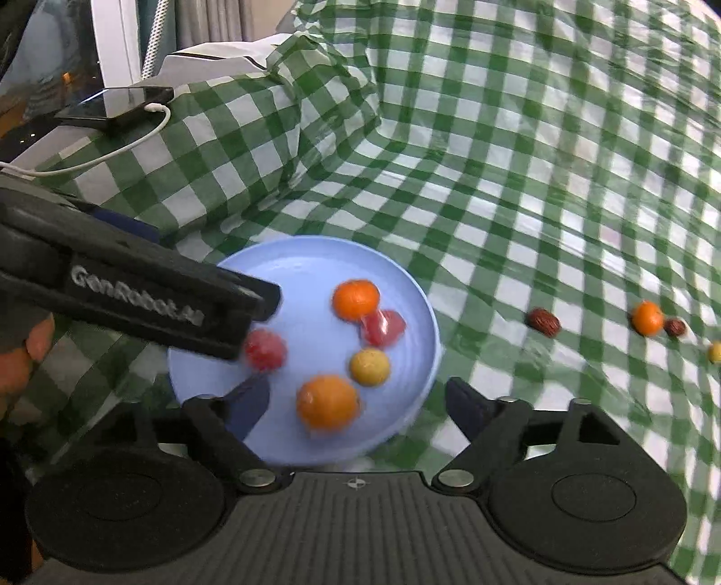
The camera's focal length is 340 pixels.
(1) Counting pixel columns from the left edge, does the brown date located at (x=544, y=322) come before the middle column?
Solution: no
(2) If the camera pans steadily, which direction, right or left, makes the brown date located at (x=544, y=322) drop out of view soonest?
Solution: left
